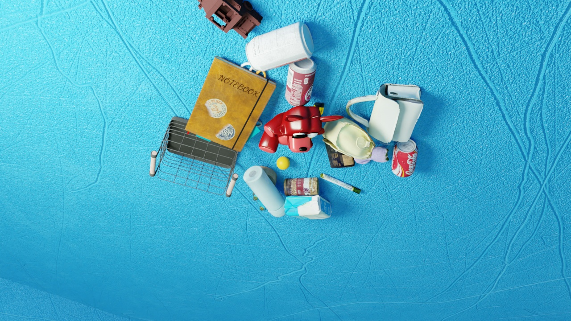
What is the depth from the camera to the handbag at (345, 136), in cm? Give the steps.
Opposite edges: (324, 125), (372, 150)
True size across the line of sight ~ 14.0 cm
Size in pixels = sqrt((372 - 324)**2 + (150 - 125)**2) = 54 px
Focal length ~ 410 px
Distance from the camera = focal length * true size / size in pixels = 410 * 14.0 / 54 = 106.3 cm
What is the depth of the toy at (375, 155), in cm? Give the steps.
Opposite edges: (354, 158), (387, 155)
True size across the line of sight ~ 9.6 cm
Size in pixels = sqrt((387 - 354)**2 + (158 - 155)**2) = 33 px
Distance from the camera = focal length * true size / size in pixels = 410 * 9.6 / 33 = 119.3 cm
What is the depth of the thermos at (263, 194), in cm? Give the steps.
Opposite edges: (251, 166), (279, 217)
True size across the line of sight ~ 18.2 cm
Size in pixels = sqrt((279 - 251)**2 + (217 - 166)**2) = 58 px
Distance from the camera = focal length * true size / size in pixels = 410 * 18.2 / 58 = 128.7 cm
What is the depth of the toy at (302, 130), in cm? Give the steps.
Opposite edges: (259, 148), (342, 116)
True size across the line of sight ~ 22.3 cm
Size in pixels = sqrt((342 - 259)**2 + (148 - 116)**2) = 89 px
Distance from the camera = focal length * true size / size in pixels = 410 * 22.3 / 89 = 102.7 cm
